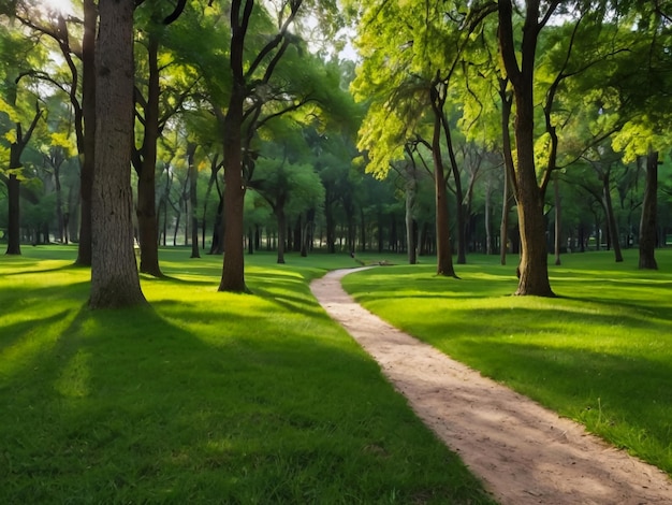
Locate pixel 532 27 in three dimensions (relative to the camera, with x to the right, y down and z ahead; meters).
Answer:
(5.16, -5.89, 12.59)

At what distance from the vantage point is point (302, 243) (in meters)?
48.3

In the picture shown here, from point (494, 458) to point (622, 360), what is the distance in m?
3.78

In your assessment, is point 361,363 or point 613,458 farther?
point 361,363

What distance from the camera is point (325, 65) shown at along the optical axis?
2330 cm

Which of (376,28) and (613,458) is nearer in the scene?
(613,458)

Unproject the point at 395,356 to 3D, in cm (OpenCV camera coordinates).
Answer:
(98, 170, 791)

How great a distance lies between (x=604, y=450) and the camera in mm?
4242

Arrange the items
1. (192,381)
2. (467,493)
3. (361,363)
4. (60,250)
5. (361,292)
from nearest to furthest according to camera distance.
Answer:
(467,493) < (192,381) < (361,363) < (361,292) < (60,250)

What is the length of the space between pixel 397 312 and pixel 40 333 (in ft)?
25.0

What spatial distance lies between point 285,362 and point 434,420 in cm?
229

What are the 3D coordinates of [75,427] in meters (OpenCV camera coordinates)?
(-2.25, 1.51, 4.15)

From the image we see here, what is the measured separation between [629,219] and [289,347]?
61.2m

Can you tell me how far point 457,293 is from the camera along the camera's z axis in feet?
48.5

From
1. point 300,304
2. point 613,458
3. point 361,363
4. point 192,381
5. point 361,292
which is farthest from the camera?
point 361,292

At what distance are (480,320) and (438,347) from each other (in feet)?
6.59

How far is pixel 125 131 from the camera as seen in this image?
8.98 m

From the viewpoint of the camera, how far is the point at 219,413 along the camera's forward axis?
4512mm

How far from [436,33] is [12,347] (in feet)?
44.0

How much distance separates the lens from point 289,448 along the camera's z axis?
380 centimetres

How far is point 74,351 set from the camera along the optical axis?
6586 millimetres

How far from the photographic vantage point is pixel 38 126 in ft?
95.7

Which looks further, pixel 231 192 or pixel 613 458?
pixel 231 192
